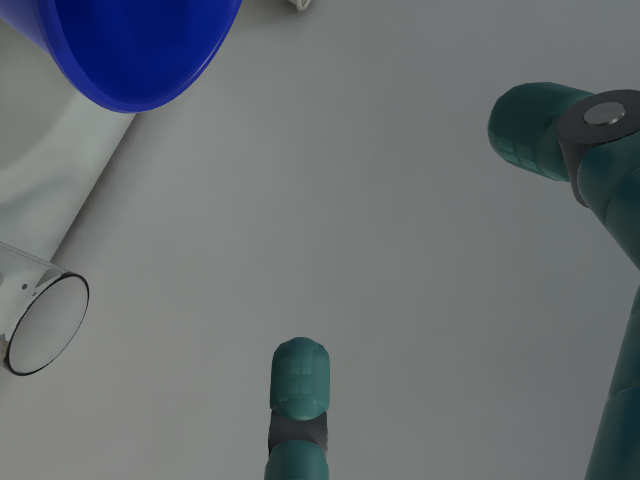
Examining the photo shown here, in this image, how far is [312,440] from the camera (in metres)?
0.150

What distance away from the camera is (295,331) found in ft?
1.636

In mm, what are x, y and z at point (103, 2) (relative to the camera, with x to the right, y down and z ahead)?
(-157, -172, 391)

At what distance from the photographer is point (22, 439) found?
0.487 metres

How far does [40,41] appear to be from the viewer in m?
0.280

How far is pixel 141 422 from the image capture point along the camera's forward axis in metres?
0.486

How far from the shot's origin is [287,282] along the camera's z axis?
51.0 cm

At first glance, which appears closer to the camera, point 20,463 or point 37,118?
point 37,118

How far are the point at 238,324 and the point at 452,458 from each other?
0.733 feet

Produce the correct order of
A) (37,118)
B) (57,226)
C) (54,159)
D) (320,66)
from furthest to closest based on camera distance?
(320,66), (57,226), (54,159), (37,118)

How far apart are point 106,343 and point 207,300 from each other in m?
0.101

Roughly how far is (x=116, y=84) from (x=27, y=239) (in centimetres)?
20.4

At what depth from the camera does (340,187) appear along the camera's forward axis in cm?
52.9

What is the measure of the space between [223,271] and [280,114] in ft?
0.558

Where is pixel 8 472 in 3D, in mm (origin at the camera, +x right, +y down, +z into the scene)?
(-278, 207, 481)

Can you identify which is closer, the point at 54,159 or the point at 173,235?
the point at 54,159

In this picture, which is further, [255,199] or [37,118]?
[255,199]

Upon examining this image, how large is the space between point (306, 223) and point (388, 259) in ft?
0.282

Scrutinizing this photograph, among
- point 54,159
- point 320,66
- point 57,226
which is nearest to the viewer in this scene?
point 54,159

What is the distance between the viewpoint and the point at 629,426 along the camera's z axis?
0.056m

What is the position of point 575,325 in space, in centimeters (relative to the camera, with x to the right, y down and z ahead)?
(23.2, 7.8, 49.0)

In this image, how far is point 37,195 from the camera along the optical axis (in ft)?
1.503

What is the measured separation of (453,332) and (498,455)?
0.362ft
